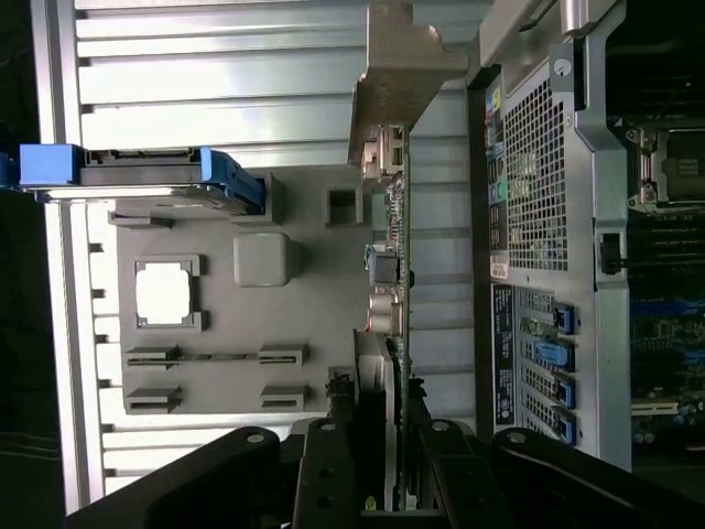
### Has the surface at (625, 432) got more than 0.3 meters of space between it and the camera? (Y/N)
N

